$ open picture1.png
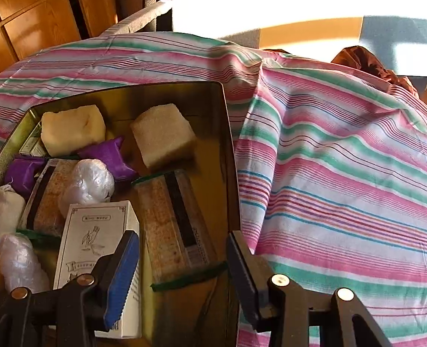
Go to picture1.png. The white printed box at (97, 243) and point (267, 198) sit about 15.6 centimetres from each other.
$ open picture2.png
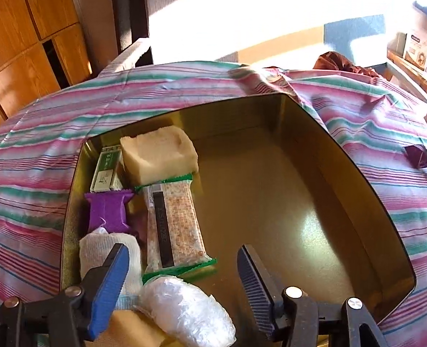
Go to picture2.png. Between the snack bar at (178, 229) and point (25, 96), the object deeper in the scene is point (25, 96).
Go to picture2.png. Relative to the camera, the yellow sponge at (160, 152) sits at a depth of 23.0 centimetres.
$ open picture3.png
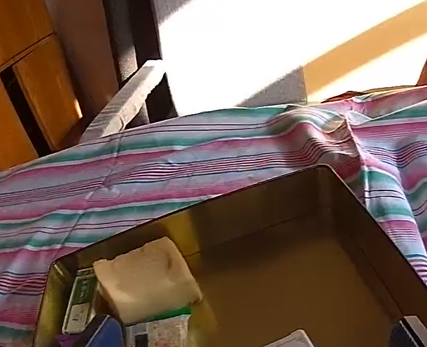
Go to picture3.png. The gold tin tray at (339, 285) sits 27.9 centimetres from the camera.
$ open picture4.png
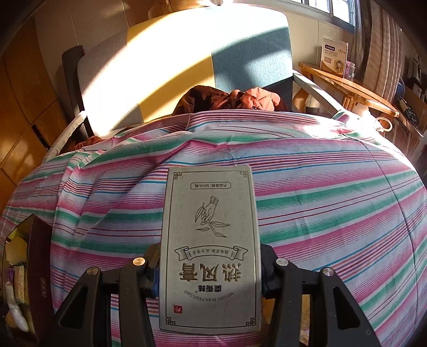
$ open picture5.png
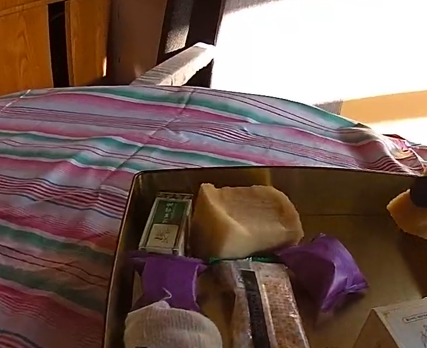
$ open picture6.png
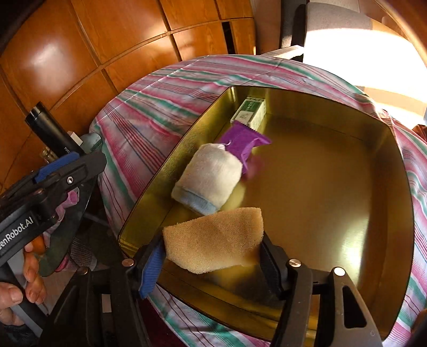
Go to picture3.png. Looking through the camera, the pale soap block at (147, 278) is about 29.3 centimetres away.
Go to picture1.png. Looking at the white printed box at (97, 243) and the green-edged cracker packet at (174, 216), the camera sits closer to the white printed box.
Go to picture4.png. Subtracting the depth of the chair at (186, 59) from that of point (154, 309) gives -41.1 centimetres.
